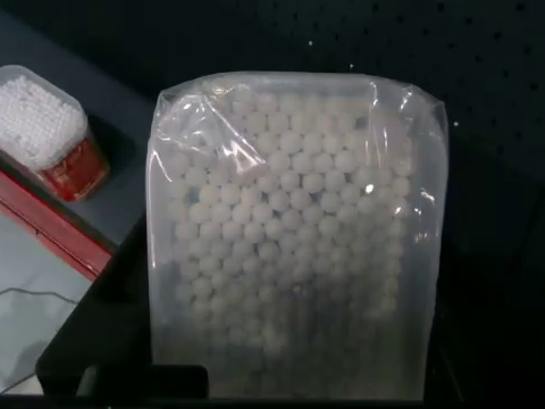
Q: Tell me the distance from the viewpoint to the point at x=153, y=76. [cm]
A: 40.2cm
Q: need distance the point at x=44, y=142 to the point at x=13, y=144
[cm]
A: 2.2cm
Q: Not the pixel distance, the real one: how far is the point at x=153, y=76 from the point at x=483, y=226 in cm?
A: 37.2cm
